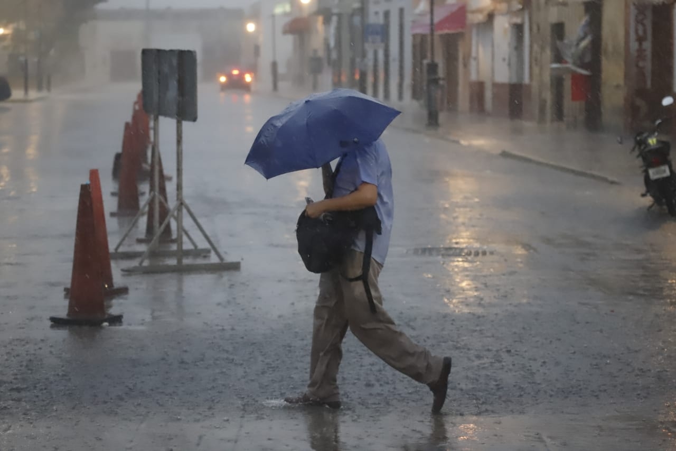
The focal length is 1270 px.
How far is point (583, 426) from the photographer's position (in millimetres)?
5945

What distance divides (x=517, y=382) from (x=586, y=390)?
39 cm

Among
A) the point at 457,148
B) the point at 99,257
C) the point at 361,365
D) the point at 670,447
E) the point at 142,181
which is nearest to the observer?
the point at 670,447

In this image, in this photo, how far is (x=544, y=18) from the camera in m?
34.0

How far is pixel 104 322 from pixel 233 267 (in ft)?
7.96

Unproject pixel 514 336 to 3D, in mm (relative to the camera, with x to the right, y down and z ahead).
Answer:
(1118, 704, 8078)

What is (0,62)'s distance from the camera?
76.8 metres

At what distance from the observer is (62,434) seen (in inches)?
231

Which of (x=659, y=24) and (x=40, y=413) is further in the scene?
(x=659, y=24)

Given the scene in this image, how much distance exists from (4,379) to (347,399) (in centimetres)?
194

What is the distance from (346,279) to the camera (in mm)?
6027

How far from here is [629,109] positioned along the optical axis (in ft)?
91.0

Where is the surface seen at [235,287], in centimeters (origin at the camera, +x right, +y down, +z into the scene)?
(-80, 49, 1001)

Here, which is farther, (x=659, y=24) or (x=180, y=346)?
(x=659, y=24)

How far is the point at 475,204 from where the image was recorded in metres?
15.5

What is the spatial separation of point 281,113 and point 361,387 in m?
1.61

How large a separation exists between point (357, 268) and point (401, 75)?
47501 millimetres

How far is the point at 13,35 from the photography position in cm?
6875

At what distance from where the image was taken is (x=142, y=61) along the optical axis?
11367 millimetres

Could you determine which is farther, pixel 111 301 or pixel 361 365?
pixel 111 301

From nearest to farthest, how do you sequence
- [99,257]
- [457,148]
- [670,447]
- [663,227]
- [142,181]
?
[670,447] → [99,257] → [663,227] → [142,181] → [457,148]

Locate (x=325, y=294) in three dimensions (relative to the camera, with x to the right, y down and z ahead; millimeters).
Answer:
(-61, 336, 6227)

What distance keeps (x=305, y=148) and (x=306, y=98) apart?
274mm
